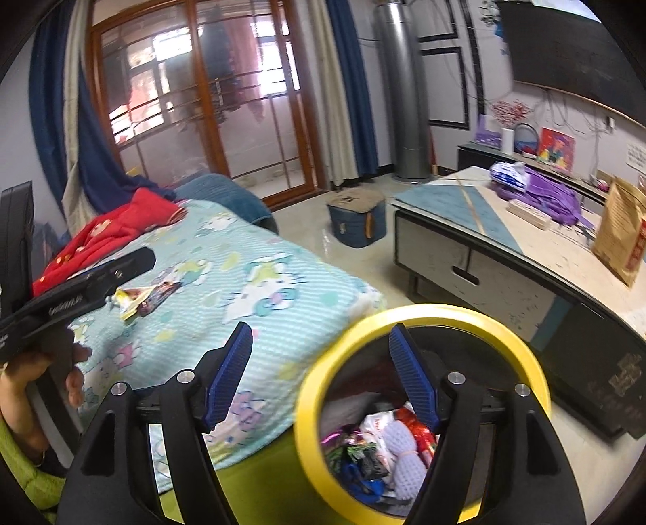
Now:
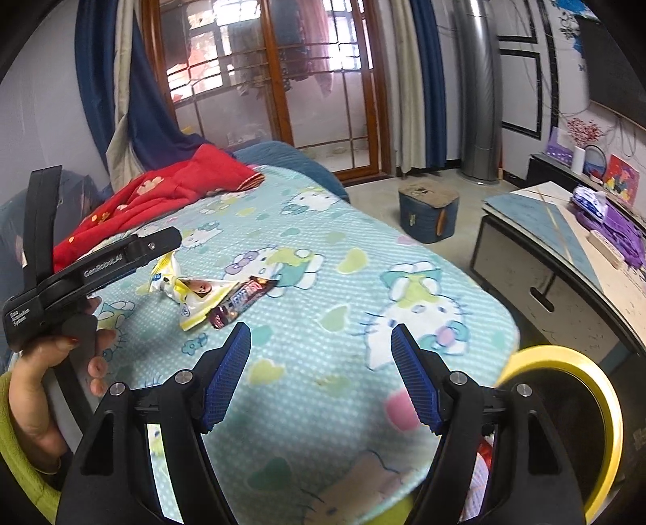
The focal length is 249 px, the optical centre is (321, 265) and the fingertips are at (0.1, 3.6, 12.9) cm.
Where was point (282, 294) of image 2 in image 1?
[183, 290]
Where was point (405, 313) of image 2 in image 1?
[253, 288]
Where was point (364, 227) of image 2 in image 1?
[246, 237]
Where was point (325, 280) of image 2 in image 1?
[211, 277]
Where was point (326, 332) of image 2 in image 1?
[204, 308]
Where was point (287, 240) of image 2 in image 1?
[193, 255]
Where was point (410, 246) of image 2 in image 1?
[275, 244]
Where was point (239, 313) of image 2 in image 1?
[156, 306]
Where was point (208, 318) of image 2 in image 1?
[138, 311]
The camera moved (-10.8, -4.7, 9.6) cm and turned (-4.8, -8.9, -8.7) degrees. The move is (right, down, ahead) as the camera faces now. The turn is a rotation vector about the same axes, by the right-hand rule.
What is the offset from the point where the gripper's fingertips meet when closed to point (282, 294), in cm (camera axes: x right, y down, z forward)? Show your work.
Match in image 1: (183, 290)
Lens distortion: too large to triangulate
Estimated depth: about 24.8 cm
Right of the camera = (x - centre x) * depth / focal length = (282 - 321) * 24.8 / 249 = -3.9 cm
Down from the camera = (y - centre y) * depth / focal length = (294 - 265) * 24.8 / 249 = 2.9 cm
Offset = (right, down, depth) - fingertips = (-3.9, 2.9, 24.8) - (0.1, 3.6, 12.9) = (-4.0, -0.7, 11.9) cm
Would closing now pinch that exact spot? no
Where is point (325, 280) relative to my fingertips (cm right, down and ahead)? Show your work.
Match in image 1: (211, 277)
Lens distortion: too large to triangulate
Estimated depth: about 25.8 cm
Right of the camera = (x - centre x) * depth / focal length = (325 - 321) * 25.8 / 249 = 0.4 cm
Down from the camera = (y - centre y) * depth / focal length = (280 - 265) * 25.8 / 249 = 1.6 cm
Offset = (right, down, depth) - fingertips = (0.4, 1.6, 25.8) - (0.1, 3.6, 12.9) = (0.3, -2.0, 12.9) cm
Would closing now pinch that exact spot? no
